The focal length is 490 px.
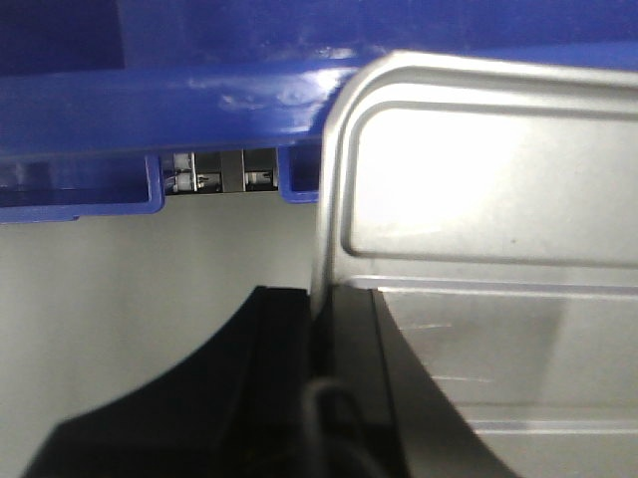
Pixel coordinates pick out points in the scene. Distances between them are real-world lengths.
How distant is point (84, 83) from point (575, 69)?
113 millimetres

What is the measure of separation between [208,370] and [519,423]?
11.9cm

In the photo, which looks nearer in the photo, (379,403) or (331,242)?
(379,403)

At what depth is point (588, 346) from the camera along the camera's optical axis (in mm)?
147

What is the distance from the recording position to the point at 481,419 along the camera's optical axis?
15.3 centimetres

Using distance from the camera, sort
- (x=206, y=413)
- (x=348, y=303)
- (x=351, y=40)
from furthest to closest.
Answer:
1. (x=351, y=40)
2. (x=348, y=303)
3. (x=206, y=413)

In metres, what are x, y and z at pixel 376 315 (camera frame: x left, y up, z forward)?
(-0.014, -0.020, 0.101)

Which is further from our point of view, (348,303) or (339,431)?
(348,303)

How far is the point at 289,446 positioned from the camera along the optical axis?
0.068 m

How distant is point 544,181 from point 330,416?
0.304 ft

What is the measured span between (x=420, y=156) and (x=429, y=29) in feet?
0.520

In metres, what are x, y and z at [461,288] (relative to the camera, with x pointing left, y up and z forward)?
(-0.043, -0.020, 0.137)

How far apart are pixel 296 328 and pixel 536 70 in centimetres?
7.9

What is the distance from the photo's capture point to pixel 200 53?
25.9 centimetres

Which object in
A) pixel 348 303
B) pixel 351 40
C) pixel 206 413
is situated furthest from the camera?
pixel 351 40

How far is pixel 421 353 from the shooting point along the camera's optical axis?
14.3 centimetres

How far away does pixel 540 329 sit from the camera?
0.144 meters

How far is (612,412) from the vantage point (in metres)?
0.156

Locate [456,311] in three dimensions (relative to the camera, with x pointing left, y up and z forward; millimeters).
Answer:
(-42, -27, 140)

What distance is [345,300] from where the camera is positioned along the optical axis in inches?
4.20

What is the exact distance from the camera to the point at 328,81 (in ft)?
0.374

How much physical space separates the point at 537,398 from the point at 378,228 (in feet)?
0.257

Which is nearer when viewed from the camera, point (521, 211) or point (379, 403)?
point (379, 403)
